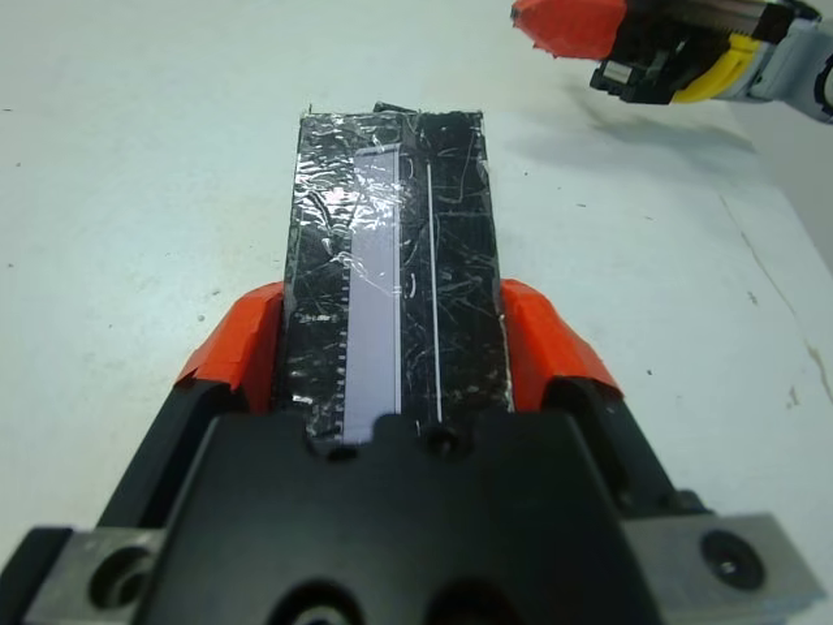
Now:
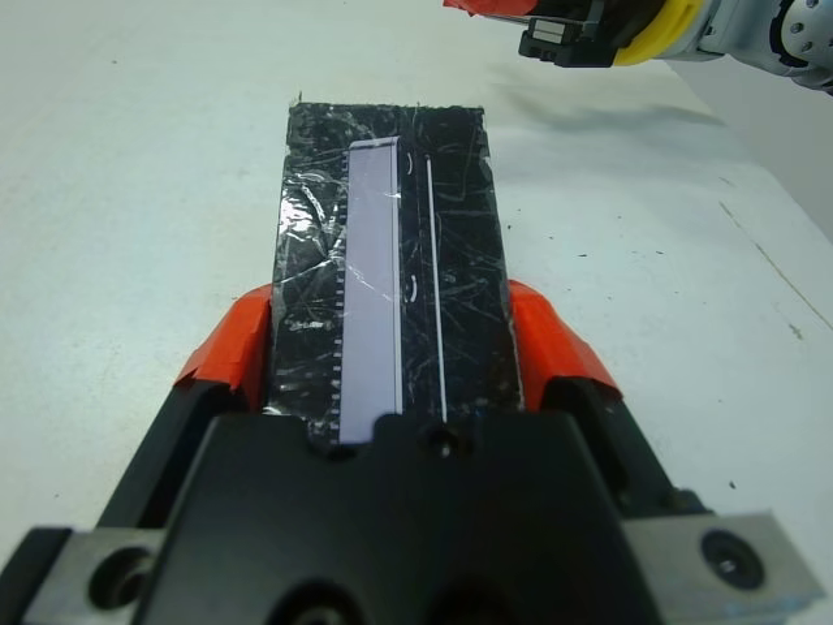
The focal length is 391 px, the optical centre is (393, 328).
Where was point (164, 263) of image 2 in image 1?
[279, 128]
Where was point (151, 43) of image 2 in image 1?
out of view
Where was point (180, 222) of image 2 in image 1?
[295, 106]
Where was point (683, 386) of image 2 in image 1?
[638, 299]
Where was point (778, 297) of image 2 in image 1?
[754, 274]
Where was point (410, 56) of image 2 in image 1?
[505, 35]
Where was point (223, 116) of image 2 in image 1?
[340, 46]
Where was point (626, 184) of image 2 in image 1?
[657, 167]
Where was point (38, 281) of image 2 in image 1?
[195, 117]
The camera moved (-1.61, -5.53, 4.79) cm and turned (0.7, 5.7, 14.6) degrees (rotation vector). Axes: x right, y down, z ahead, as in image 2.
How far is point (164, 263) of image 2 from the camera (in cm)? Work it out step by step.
Same point in image 1: (279, 128)
Lens distortion: small
Corrected for the turn = (279, 128) rotated by (-0.7, -5.7, -14.6) degrees = (188, 167)
Parallax in y = 167 - 263 = -96 px
Pixels from centre = 167 - 328 = -161 px
Depth = (focal length * move down - pixels from centre * move ahead) / parallax = (391 * (-5.53) - (-161) * 4.79) / (-96) = (-2162.23 - (-771.19)) / (-96) = -1391.04 / (-96) = 14.5 cm
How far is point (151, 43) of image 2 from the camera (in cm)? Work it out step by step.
Same point in image 1: out of view, so can't triangulate
Estimated depth: about 26.8 cm
